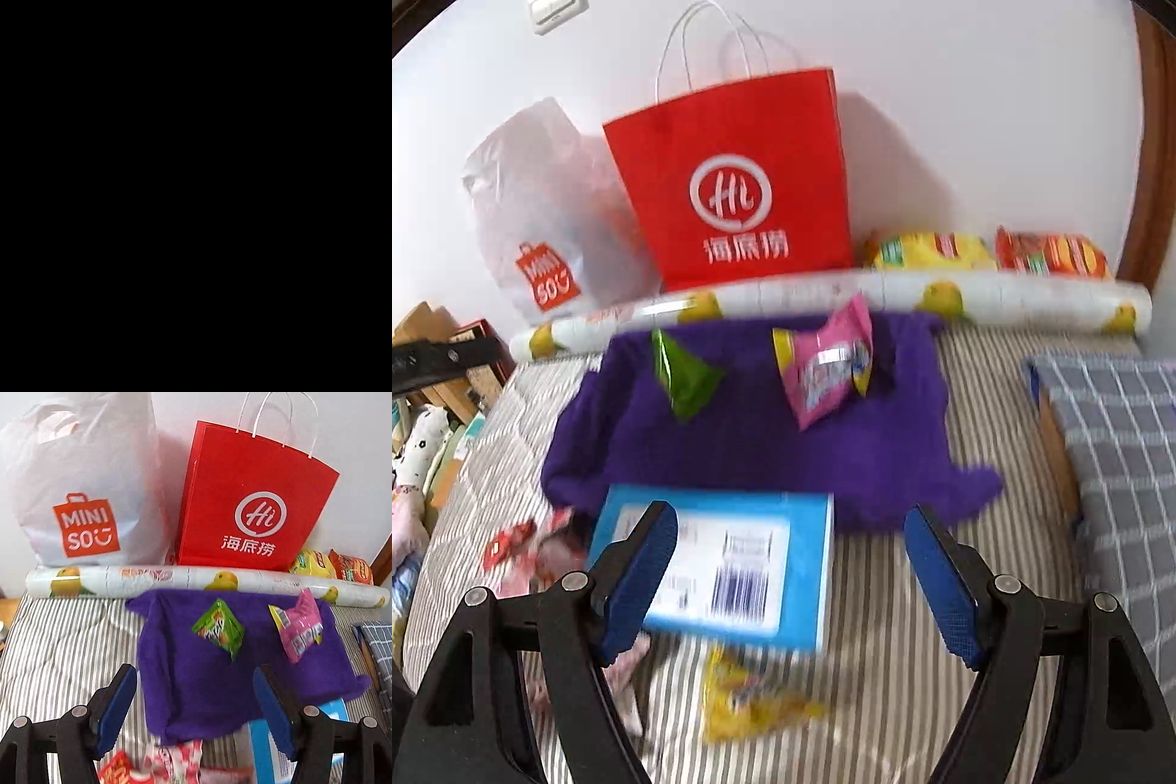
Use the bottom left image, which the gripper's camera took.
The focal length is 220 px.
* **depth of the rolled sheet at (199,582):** 33.0 centimeters
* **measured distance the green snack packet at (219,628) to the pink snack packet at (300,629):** 13.7 centimeters
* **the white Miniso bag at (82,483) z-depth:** 20.1 centimeters
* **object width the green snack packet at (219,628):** 6.7 centimeters
